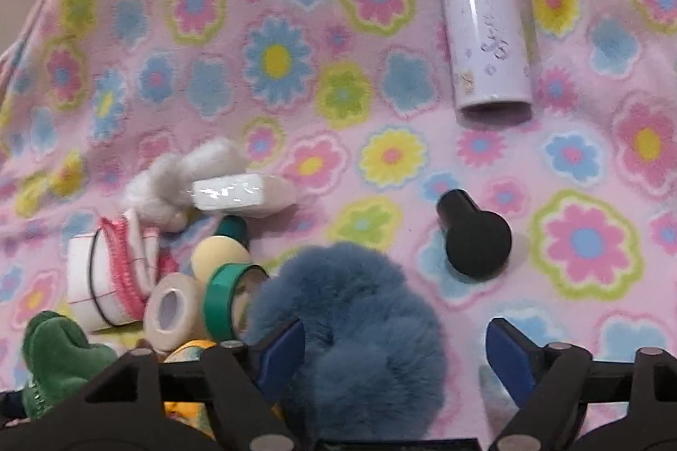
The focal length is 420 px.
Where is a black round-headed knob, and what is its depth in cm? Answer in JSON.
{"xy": [479, 236], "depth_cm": 22.6}
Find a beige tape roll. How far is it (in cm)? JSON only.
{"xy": [172, 320], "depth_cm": 22.0}
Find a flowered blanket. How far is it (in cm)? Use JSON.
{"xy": [266, 5], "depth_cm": 32.1}
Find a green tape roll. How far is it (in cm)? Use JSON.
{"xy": [228, 277], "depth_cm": 20.7}
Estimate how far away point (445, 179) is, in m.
0.299
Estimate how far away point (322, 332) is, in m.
0.190
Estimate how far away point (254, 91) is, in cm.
34.9
